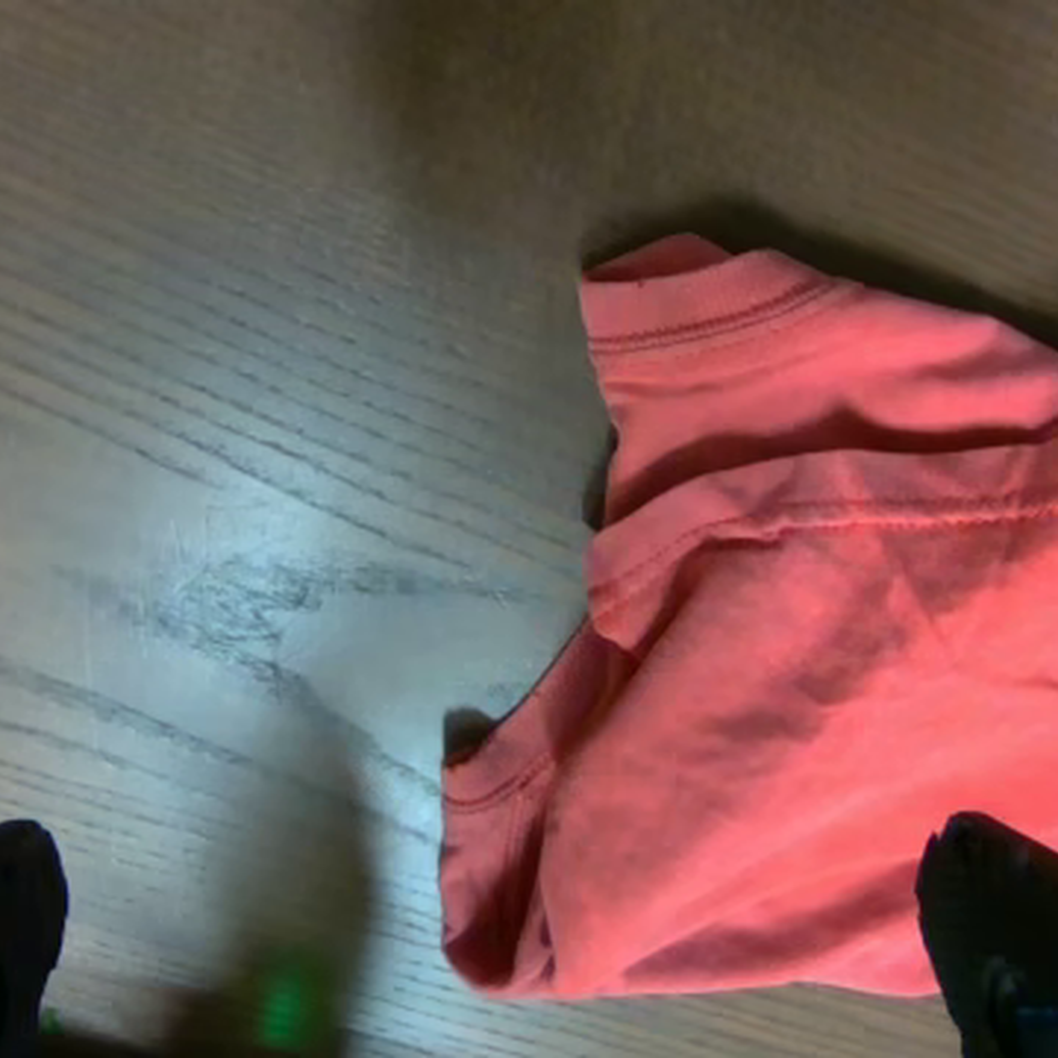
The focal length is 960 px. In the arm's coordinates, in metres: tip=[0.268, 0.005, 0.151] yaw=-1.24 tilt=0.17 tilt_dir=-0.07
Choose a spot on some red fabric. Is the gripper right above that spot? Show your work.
Red fabric: at (988, 589)
Spot straight below the gripper: (449, 475)
Gap right in the picture ≈ 0.127 m
Gap up in the picture ≈ -0.018 m
Picture right, in the arm's axes = (cos(yaw), sin(yaw)) = (cos(-1.24), sin(-1.24)) = (0.325, -0.946)
Picture up, in the arm's axes = (-sin(yaw), cos(yaw)) = (0.946, 0.325)
Move = gap right × picture right + gap up × picture up = 0.127 × (0.325, -0.946) + (-0.018) × (0.946, 0.325) = (0.024, -0.126) m
New position = tip + move = (0.268, 0.005) + (0.024, -0.126) = (0.292, -0.121) m
Length of the move = √(0.024² + (-0.126)²) = 0.128 m
Lined up (within 0.02 m)? 0.128 ≥ 0.02, so no
